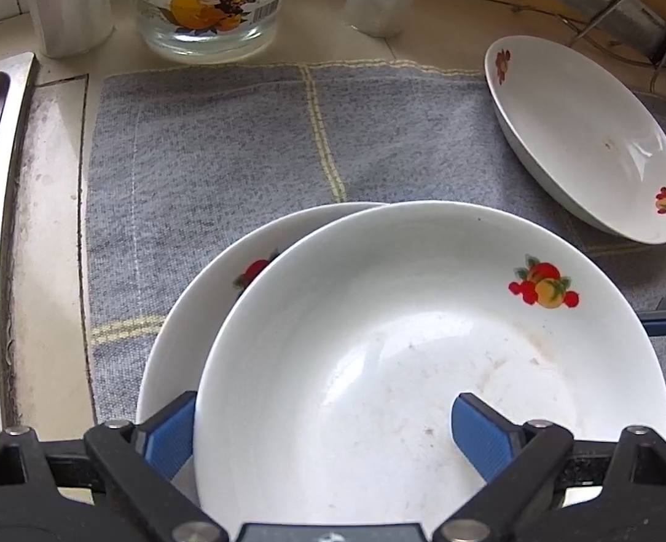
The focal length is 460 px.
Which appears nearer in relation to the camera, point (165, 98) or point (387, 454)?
point (387, 454)

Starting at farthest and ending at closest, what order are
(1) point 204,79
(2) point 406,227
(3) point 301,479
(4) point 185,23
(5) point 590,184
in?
(5) point 590,184 → (1) point 204,79 → (4) point 185,23 → (2) point 406,227 → (3) point 301,479

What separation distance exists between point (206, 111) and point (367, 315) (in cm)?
15.4

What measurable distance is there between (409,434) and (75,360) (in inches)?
5.46

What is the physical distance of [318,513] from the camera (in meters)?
0.134

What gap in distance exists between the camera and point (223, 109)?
0.780 ft

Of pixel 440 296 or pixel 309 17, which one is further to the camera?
pixel 309 17

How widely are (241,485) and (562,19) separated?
0.399m

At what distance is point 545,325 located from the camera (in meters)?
0.171

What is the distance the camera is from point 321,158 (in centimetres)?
24.0

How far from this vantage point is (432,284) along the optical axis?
168 mm

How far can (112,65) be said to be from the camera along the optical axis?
0.243 meters

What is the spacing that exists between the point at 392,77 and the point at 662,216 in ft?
0.697

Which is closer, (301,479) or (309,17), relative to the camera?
(301,479)

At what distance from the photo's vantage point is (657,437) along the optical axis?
80mm

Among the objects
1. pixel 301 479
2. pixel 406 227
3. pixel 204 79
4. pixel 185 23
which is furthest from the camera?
pixel 204 79

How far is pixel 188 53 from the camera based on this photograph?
0.826 ft

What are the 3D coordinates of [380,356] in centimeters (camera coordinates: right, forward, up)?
(1.7, 15.9, -3.0)

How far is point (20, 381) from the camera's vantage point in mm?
160

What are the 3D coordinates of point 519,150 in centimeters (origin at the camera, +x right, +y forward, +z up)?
(10.8, 24.5, 7.1)

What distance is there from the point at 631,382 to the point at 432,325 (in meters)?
0.087

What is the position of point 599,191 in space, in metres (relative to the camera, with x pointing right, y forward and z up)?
(0.187, 0.280, 0.058)

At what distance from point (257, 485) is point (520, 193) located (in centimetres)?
22.2
